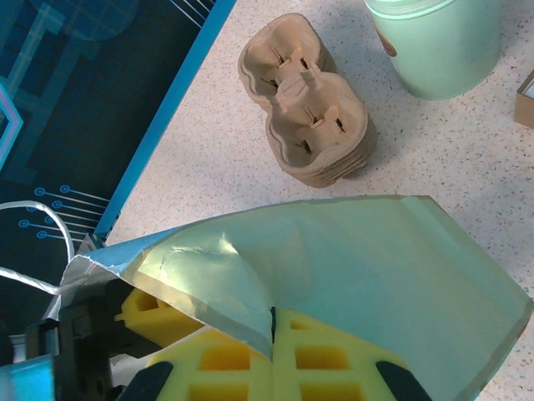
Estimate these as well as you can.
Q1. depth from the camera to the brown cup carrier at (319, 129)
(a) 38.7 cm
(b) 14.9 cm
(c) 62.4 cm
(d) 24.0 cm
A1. (a) 38.7 cm

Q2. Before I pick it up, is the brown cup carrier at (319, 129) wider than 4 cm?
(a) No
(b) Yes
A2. (b) Yes

